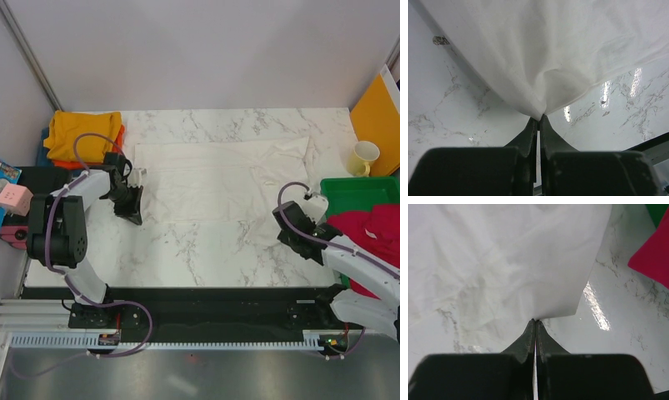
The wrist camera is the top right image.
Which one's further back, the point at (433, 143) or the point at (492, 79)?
the point at (433, 143)
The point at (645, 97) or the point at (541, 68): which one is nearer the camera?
the point at (541, 68)
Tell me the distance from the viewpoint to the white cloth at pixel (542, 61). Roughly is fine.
128mm
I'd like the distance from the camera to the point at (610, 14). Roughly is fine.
121mm
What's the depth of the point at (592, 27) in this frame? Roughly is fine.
123mm
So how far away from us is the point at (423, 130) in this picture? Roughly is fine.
138mm
